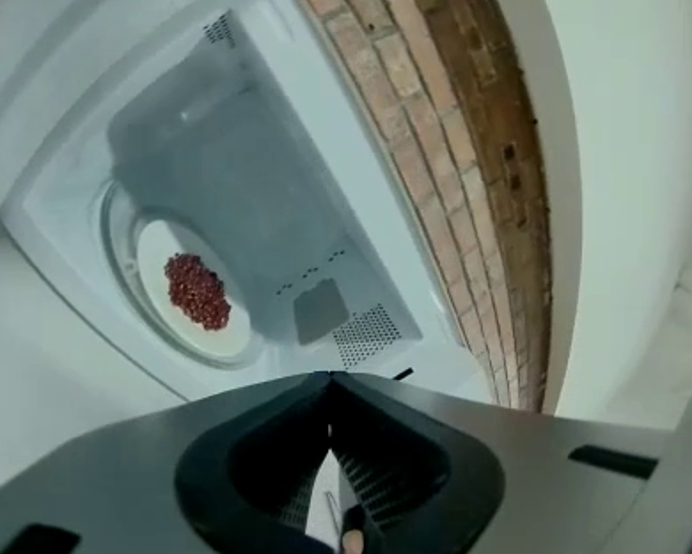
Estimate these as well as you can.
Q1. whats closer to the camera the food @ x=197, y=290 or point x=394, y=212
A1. Point x=394, y=212

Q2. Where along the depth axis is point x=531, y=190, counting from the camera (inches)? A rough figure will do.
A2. Around 22 in

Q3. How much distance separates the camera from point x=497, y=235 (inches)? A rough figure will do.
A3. Around 24 in

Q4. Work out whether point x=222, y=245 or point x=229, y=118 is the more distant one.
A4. Point x=222, y=245

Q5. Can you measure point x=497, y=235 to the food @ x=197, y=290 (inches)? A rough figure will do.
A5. Around 25 in

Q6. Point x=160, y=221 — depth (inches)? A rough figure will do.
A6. Around 10 in

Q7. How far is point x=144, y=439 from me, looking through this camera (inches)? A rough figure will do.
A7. Around 2 in

